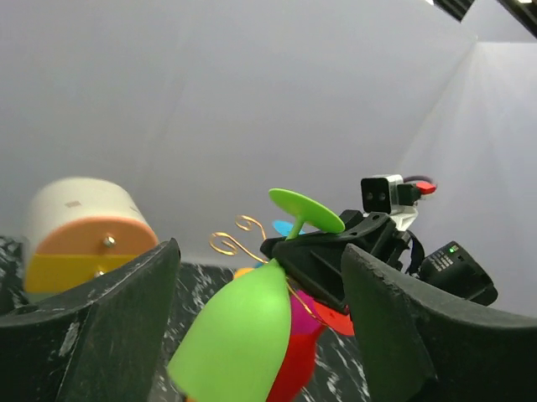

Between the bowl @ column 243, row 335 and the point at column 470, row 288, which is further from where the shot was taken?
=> the point at column 470, row 288
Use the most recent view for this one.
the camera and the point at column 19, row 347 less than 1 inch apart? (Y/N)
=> N
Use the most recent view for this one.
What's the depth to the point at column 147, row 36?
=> 28.9 inches
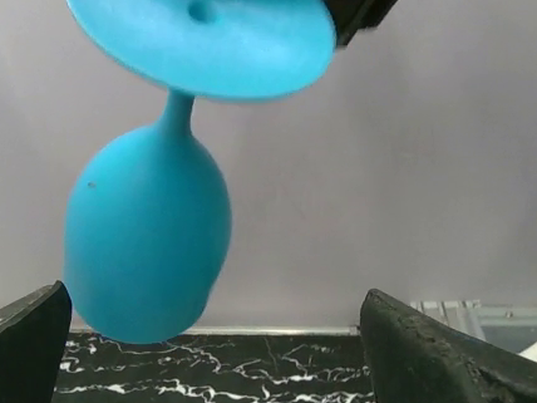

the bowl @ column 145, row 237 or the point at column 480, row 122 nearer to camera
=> the bowl @ column 145, row 237
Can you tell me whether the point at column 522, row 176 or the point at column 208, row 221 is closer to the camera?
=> the point at column 208, row 221
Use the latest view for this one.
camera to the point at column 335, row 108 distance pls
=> 23.6 inches
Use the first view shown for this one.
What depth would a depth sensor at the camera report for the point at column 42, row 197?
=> 24.9 inches
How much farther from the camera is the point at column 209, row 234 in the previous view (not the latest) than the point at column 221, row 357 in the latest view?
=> 13.3 inches
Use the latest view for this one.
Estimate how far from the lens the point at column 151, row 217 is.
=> 7.0 inches
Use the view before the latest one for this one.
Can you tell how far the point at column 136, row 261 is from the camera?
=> 4.4 inches
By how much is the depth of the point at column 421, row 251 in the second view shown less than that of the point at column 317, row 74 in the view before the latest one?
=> 8.6 inches
